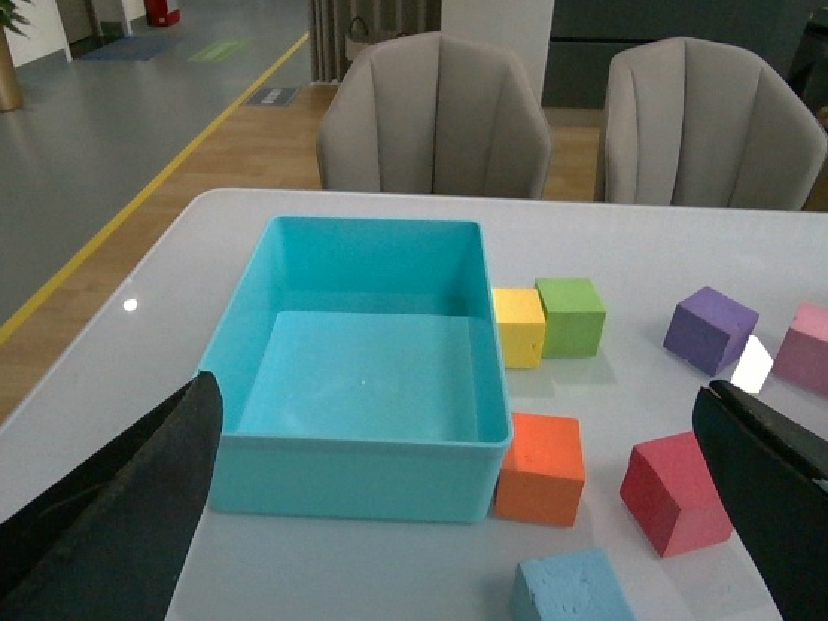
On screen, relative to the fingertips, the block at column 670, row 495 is lower.
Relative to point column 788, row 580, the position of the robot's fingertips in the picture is higher.
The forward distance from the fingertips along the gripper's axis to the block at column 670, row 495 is 199 mm.
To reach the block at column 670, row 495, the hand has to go right.
